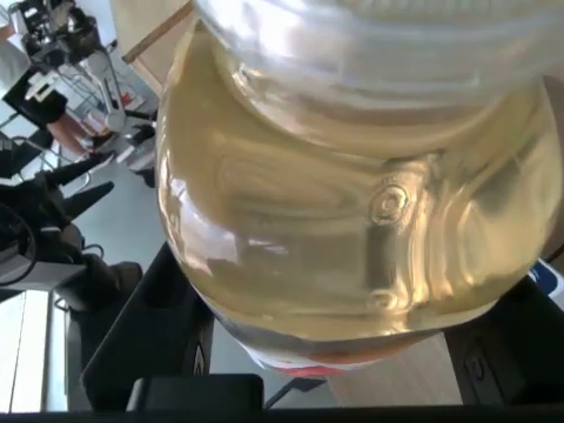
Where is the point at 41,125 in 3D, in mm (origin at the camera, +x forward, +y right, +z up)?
(2489, -1566, 565)

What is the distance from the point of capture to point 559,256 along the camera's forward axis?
0.409 meters

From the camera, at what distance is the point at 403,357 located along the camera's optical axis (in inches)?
16.73

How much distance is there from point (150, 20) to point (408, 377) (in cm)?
76.7

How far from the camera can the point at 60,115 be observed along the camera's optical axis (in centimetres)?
259.5

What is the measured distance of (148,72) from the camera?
75.0cm

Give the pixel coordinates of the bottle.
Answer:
(362,223)

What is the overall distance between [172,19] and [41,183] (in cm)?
39.5

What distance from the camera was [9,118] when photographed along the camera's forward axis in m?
2.646

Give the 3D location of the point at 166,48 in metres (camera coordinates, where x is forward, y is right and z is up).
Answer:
(0.735, -0.222, 0.314)

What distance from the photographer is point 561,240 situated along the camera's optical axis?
41.9cm

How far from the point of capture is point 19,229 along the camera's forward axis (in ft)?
1.646

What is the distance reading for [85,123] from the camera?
2813 millimetres
